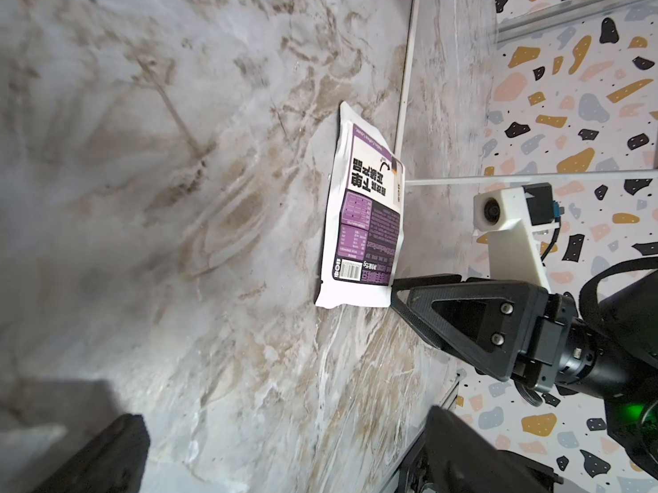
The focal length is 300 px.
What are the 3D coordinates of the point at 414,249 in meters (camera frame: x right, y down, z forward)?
(0.091, 0.005, 0.348)

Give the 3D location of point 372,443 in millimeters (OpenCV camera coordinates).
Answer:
(40, 180, 294)

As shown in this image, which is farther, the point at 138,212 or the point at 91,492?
the point at 138,212

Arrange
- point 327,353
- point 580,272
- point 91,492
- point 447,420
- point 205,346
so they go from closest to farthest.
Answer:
point 91,492 < point 447,420 < point 205,346 < point 327,353 < point 580,272

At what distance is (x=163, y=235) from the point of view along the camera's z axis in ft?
0.323

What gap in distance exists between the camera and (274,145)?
0.143 m

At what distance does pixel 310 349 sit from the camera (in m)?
0.185

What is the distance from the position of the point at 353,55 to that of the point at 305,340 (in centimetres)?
17.1

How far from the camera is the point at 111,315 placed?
0.085 m

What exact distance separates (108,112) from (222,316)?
80 millimetres

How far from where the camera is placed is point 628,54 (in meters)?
0.656

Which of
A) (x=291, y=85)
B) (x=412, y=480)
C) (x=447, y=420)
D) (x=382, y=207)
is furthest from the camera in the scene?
(x=412, y=480)

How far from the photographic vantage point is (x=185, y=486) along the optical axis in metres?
0.114

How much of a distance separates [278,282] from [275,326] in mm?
22

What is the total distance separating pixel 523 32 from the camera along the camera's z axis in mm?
719

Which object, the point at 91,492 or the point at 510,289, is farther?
the point at 510,289

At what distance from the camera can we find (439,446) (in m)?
0.091

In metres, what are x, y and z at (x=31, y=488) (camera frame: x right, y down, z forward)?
(-0.083, 0.064, 0.070)

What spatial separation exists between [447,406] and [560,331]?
0.491 metres

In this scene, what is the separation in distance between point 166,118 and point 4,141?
44mm

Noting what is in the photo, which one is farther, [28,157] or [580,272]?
[580,272]

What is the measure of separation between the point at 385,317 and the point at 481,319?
8.0cm

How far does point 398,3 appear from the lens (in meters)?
0.252
